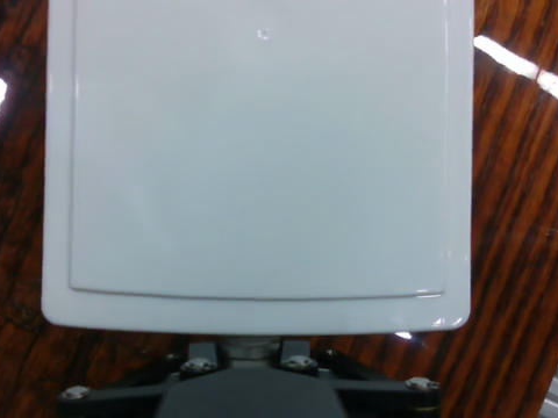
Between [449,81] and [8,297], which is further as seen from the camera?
[8,297]

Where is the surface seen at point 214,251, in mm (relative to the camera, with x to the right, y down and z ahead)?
(-24, 16, 193)

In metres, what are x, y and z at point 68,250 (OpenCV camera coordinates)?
(-0.079, 0.016, 0.195)

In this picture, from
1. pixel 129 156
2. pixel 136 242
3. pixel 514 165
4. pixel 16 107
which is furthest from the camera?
pixel 514 165

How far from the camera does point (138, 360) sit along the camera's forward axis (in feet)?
1.283

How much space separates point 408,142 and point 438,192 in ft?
0.068

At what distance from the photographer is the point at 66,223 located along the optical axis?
194 mm

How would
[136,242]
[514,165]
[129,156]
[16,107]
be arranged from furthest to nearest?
[514,165] > [16,107] > [136,242] > [129,156]

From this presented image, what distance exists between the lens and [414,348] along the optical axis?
407 millimetres

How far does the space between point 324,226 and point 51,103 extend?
0.101 meters

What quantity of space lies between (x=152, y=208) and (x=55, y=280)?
2.04 inches

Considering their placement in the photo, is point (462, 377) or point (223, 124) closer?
point (223, 124)

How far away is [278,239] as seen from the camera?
0.623ft

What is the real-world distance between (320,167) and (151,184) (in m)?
0.058

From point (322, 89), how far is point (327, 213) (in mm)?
42

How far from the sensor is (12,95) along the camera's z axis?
38.3 centimetres

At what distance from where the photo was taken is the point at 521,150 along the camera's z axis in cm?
41.4

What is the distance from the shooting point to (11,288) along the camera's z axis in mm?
384

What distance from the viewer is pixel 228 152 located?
0.579 ft

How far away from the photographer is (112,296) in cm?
19.7

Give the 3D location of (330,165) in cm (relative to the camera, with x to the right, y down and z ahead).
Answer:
(1.8, -1.5, 18.1)

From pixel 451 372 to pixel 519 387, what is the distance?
2.12 inches

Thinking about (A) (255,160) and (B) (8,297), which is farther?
(B) (8,297)
